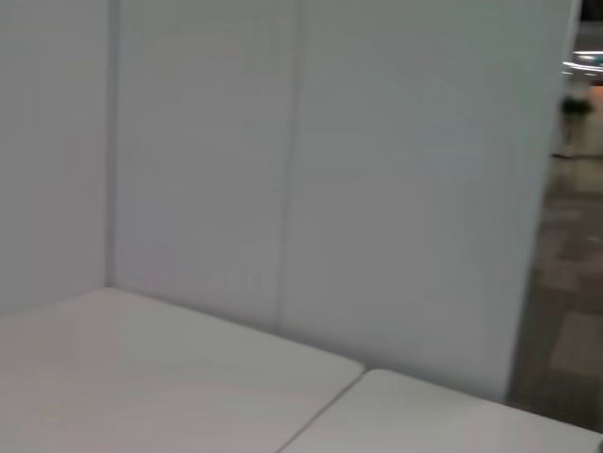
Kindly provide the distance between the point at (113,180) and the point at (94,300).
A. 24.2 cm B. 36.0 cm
A.
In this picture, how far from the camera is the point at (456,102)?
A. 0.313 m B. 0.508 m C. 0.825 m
C.
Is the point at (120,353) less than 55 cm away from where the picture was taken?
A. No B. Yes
A.
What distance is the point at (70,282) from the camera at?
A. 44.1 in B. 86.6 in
A.
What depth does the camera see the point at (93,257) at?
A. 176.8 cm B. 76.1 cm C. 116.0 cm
C.
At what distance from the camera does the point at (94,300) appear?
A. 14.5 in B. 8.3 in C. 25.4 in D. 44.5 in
D.
